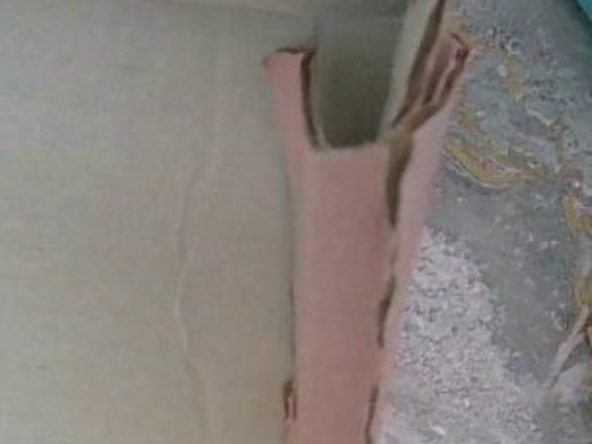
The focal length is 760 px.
The distance between the lens and the spot at (x=180, y=217) is 14.0 cm.
The camera depth at the spot at (x=427, y=316) is 17.8 cm.
Looking through the camera, the spot at (x=402, y=374) is about 17.6 cm away.
Looking through the camera, the spot at (x=18, y=172) is about 13.7 cm away.
